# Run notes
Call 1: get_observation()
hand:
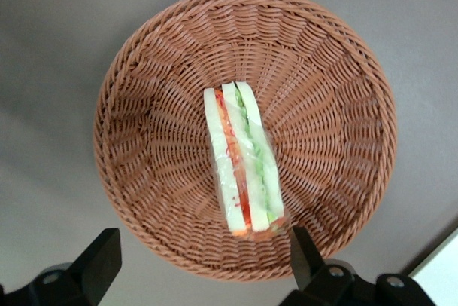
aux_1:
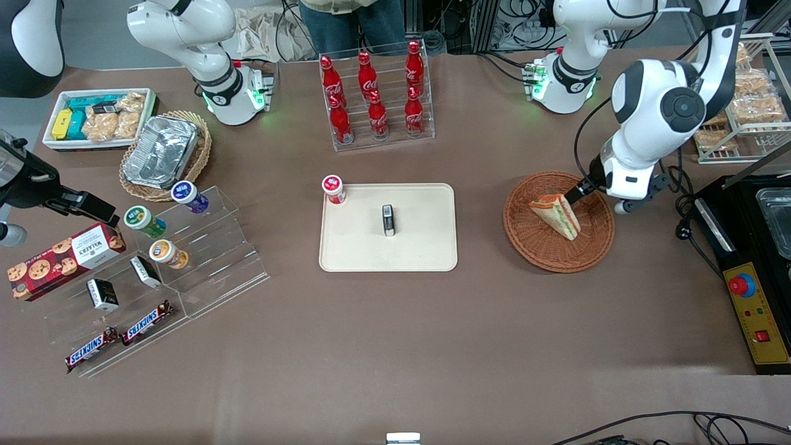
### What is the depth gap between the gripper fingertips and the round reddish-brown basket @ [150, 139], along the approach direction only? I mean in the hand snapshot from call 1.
17 cm.

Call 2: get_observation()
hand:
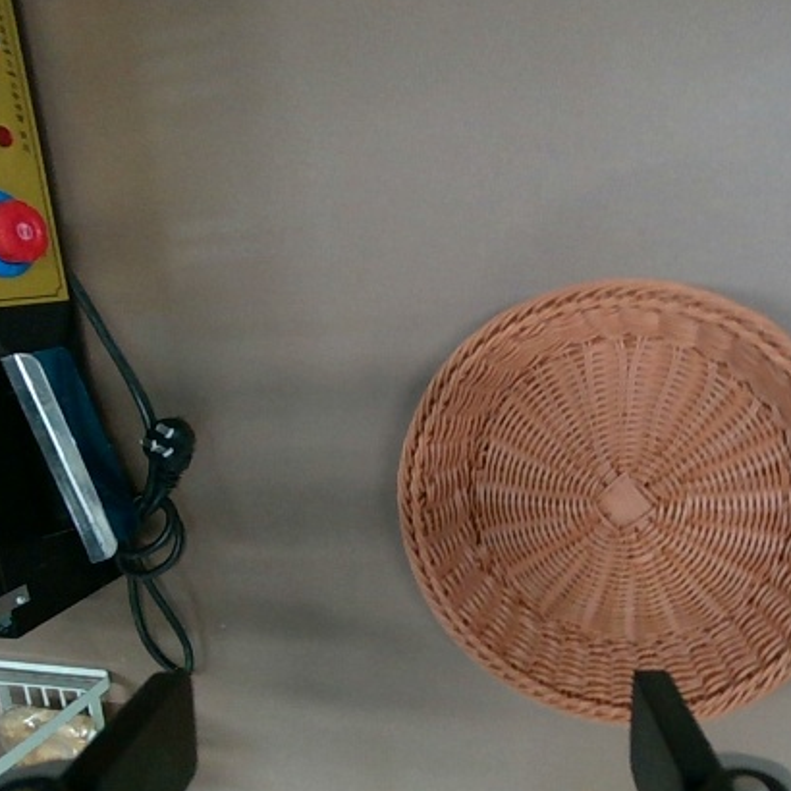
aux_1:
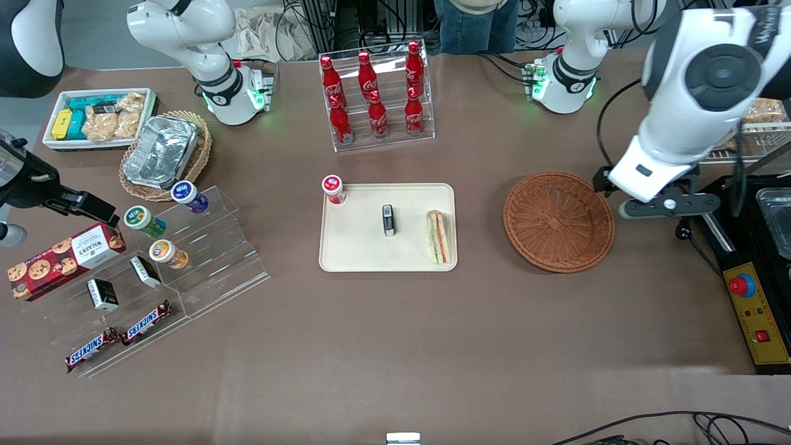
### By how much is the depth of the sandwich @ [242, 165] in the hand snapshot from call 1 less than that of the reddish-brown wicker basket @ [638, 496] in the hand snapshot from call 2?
27 cm.

